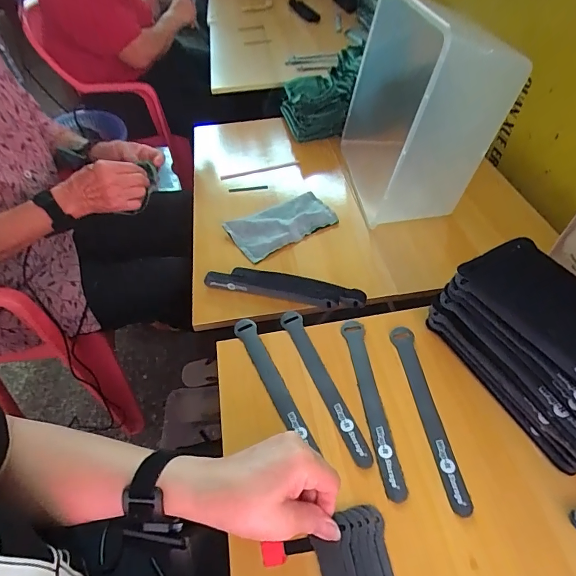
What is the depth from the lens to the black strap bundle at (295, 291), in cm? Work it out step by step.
Edge pixels: (207, 273), (365, 304)
True size across the view ≈ 23.5 cm
Size in pixels = √((365 − 207)² + (304 − 273)²) = 161 px
Focal length ≈ 390 px
Depth = focal length × true size ÷ size in pixels = 390 × 23.5 ÷ 161 = 56.9 cm
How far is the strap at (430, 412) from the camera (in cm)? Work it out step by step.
Edge pixels: (398, 327), (467, 517)
True size across the view ≈ 21.0 cm
Size in pixels = √((467 − 398)² + (517 − 327)²) = 202 px
Depth = focal length × true size ÷ size in pixels = 390 × 21.0 ÷ 202 = 40.5 cm
